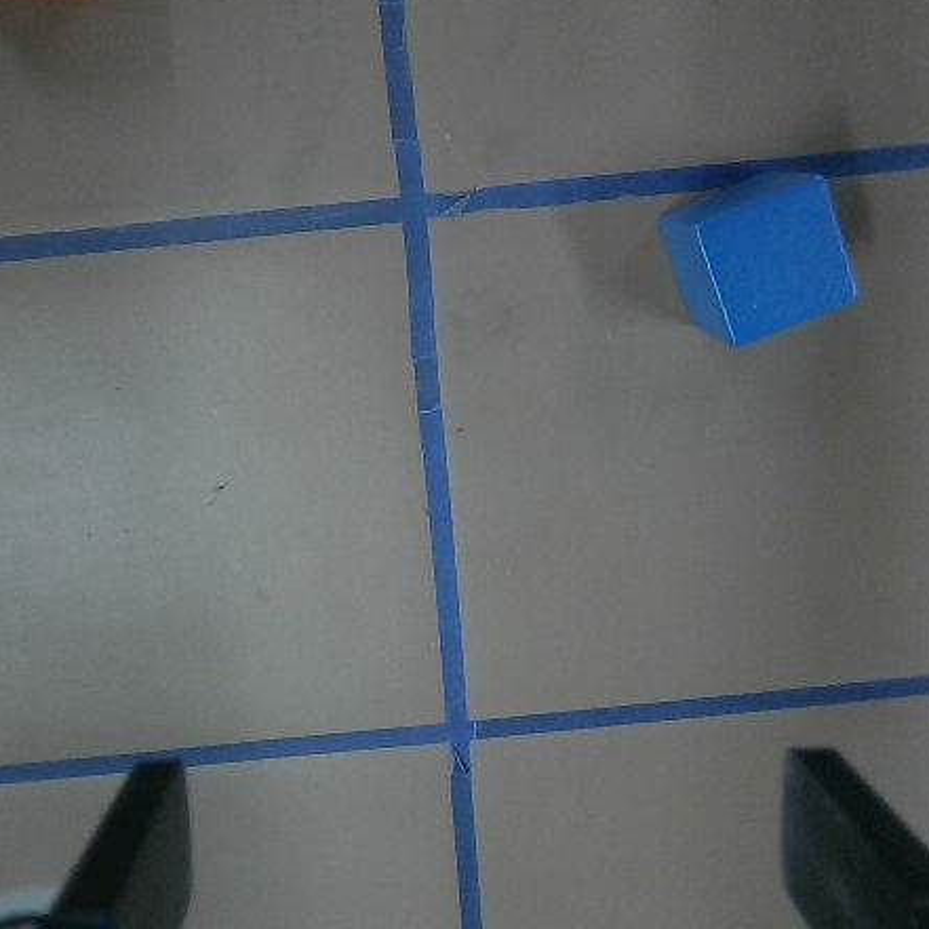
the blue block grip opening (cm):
6.2
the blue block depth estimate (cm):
35.2
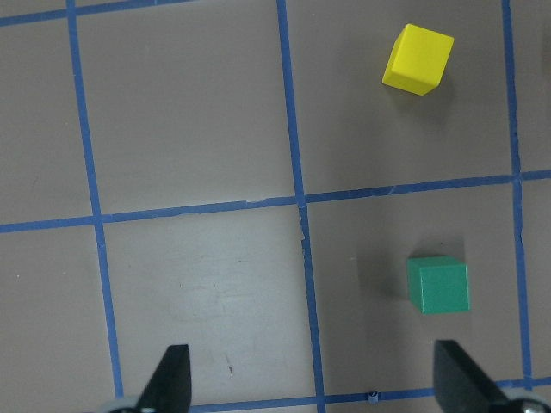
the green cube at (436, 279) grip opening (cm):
6.1
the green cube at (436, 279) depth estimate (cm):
41.0
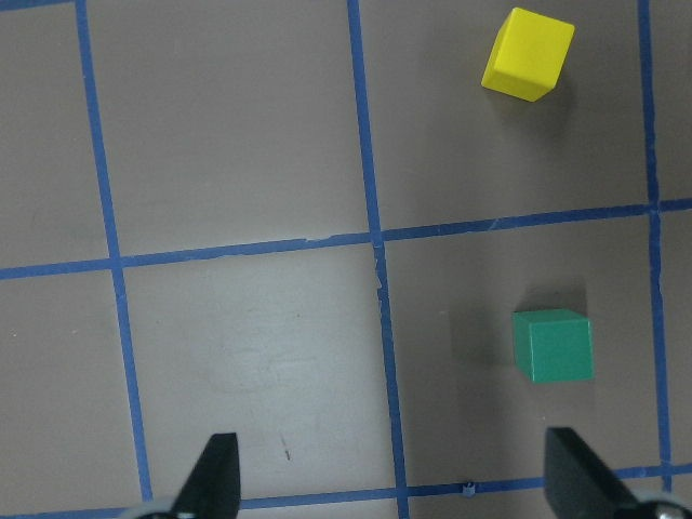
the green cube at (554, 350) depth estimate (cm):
40.2
